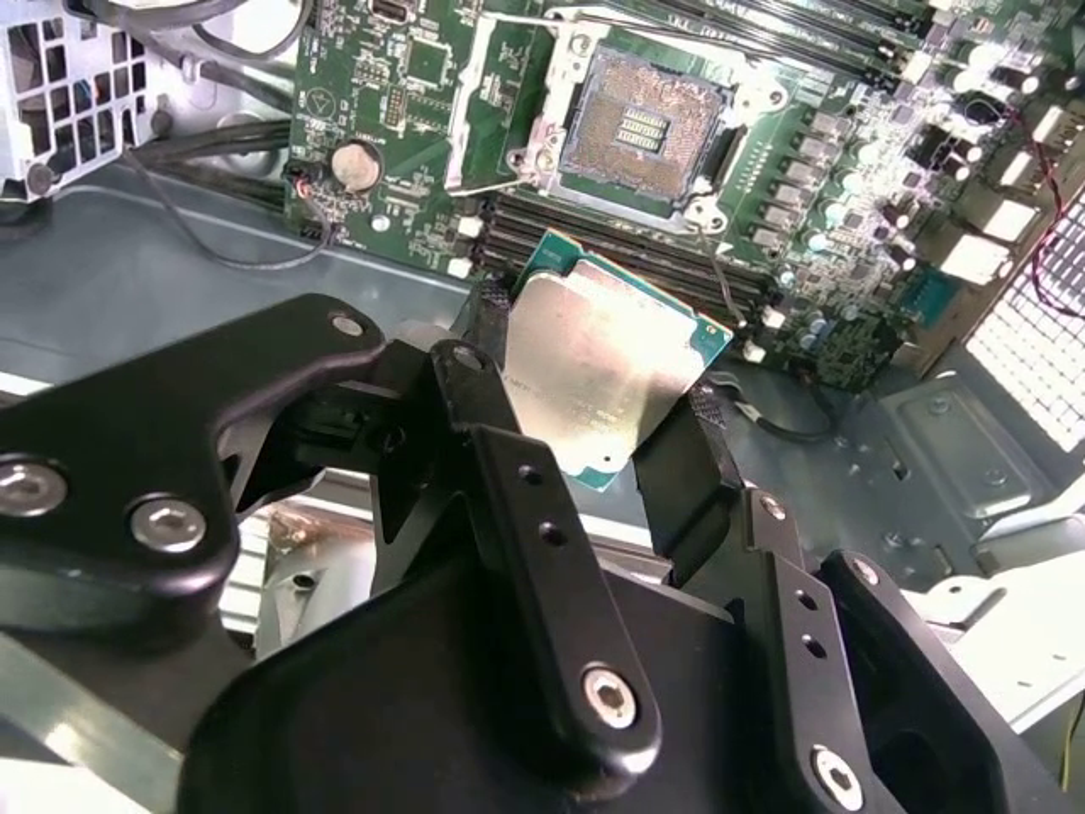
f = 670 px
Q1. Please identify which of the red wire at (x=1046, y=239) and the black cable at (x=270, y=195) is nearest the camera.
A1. the red wire

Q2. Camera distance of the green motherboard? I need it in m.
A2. 0.291m

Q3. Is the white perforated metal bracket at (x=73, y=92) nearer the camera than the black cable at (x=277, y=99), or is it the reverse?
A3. the white perforated metal bracket

